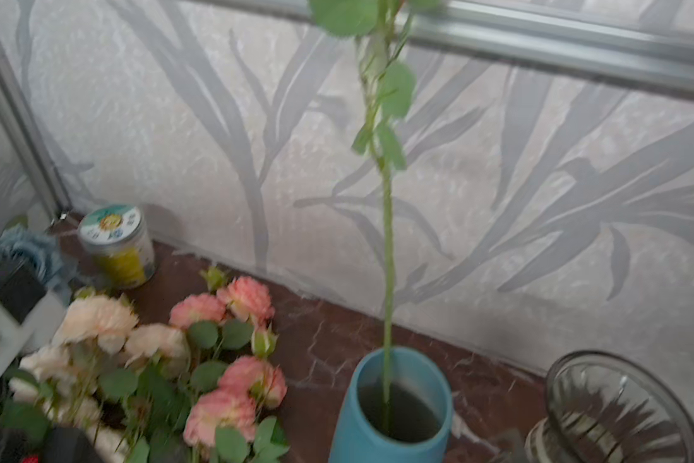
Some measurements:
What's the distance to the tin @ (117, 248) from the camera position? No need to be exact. 57 cm
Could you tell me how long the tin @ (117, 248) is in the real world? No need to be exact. 11 cm
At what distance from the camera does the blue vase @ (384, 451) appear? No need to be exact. 27 cm
